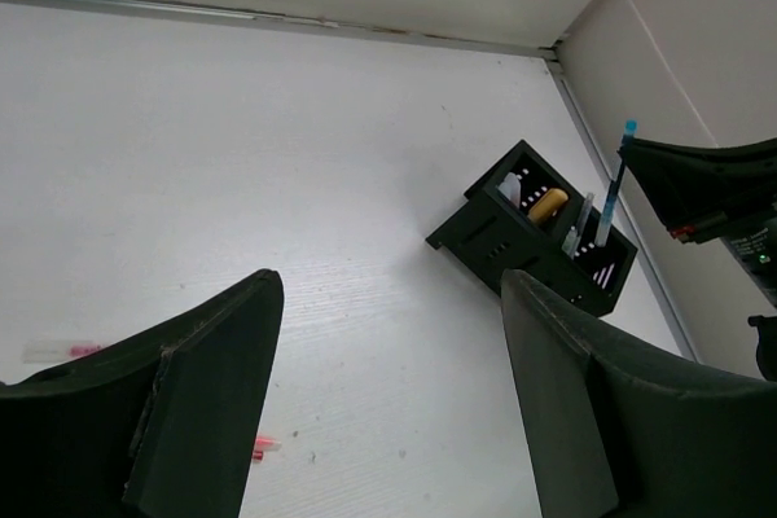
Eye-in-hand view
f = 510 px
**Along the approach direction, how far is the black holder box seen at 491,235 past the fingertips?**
Around 25.3 centimeters forward.

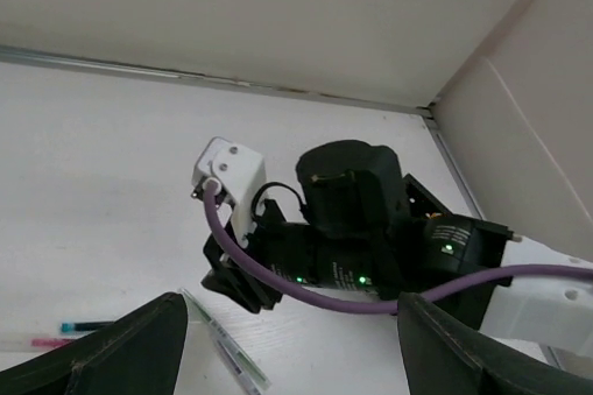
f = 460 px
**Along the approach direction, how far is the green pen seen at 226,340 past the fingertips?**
Around 16.7 centimeters forward.

